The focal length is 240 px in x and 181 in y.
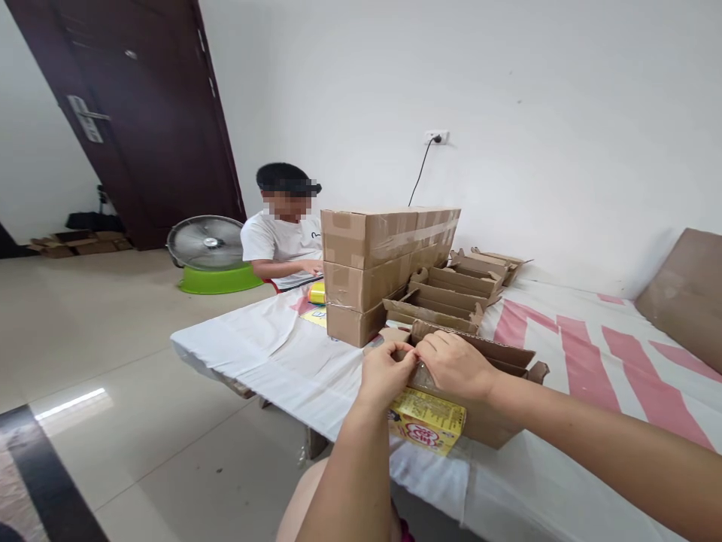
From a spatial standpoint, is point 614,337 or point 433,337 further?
point 614,337

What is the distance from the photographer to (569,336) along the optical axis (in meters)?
0.641

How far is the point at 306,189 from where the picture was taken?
1051mm

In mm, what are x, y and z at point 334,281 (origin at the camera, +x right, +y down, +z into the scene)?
(-54, 31, 544)

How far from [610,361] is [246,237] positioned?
135.6 cm

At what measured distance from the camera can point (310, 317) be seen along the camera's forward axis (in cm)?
74.8

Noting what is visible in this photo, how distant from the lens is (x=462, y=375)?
0.275 meters

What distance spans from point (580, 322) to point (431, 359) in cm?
82.1

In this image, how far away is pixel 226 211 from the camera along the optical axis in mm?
2338

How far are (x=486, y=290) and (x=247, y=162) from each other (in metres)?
2.184

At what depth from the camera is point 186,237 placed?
1929 mm

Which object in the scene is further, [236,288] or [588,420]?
[236,288]

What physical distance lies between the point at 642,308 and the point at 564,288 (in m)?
0.296

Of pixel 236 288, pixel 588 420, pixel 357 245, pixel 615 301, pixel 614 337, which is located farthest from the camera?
pixel 236 288

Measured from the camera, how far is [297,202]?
42.14 inches

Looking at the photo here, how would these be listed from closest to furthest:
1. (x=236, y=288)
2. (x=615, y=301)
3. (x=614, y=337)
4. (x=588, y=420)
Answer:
(x=588, y=420) → (x=614, y=337) → (x=615, y=301) → (x=236, y=288)

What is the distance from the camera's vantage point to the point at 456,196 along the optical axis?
4.016ft

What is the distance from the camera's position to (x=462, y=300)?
52.9cm

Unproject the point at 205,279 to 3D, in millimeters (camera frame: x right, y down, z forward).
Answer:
(-1155, 84, 2005)

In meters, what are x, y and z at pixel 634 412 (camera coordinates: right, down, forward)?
(0.564, 0.386, 0.392)

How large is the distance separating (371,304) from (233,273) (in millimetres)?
1624

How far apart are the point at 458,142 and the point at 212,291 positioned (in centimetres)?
210.2
